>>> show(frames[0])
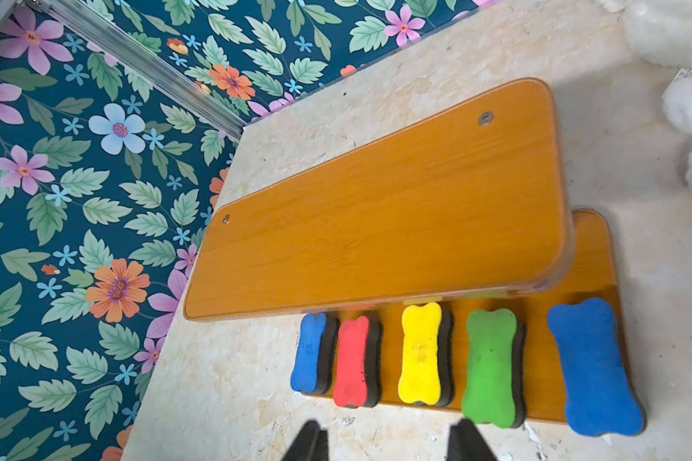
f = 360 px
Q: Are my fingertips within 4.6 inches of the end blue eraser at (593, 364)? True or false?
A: false
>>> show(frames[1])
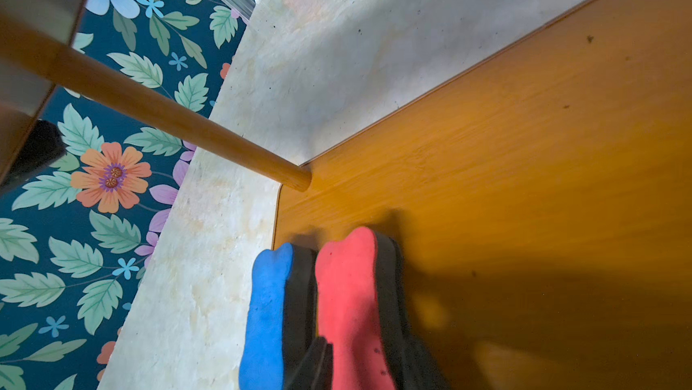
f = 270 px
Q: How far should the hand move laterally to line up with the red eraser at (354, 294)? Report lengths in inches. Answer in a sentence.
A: It's 0.1 inches left.
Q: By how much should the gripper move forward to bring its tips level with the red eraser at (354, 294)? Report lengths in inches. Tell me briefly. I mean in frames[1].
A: 0.8 inches.
